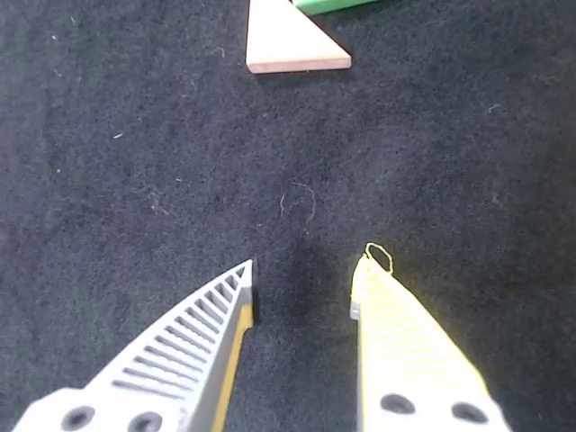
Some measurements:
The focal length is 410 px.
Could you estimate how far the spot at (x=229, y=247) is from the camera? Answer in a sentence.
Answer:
It's 0.151 m away.
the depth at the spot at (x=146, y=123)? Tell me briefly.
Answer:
About 0.163 m from the camera.
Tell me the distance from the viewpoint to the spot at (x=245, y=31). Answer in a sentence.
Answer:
It's 0.155 m away.
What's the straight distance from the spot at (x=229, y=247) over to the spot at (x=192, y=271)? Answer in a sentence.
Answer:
That's roughly 0.018 m.
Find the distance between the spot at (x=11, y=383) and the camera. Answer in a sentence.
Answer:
The depth is 0.170 m.
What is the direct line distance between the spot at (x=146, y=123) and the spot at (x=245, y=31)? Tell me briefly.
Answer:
Best guess: 0.053 m.
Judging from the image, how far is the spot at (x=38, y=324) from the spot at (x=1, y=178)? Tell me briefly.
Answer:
approx 0.066 m
